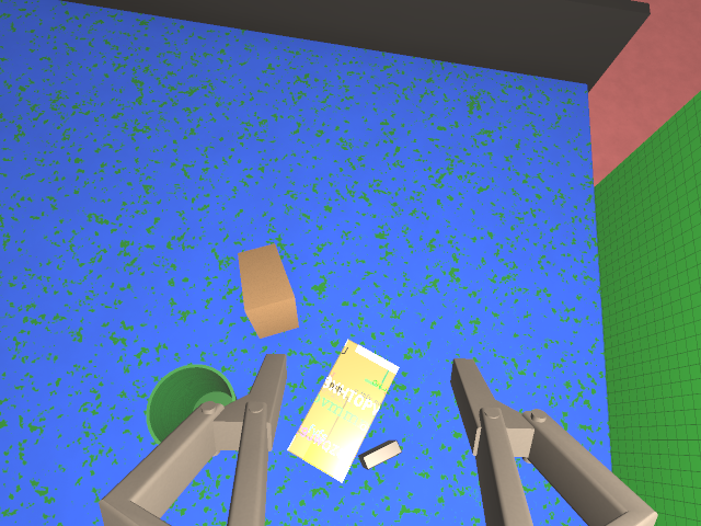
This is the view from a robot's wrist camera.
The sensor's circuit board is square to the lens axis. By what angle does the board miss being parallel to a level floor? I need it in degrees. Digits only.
21

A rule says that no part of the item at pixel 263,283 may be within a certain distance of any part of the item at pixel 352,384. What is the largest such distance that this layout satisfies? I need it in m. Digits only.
0.07

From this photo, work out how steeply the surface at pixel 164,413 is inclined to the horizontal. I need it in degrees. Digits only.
84

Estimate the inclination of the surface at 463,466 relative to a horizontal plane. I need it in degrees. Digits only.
0

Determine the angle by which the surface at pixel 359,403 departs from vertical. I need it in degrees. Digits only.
90

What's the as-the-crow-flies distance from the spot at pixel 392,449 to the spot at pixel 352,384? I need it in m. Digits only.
0.12

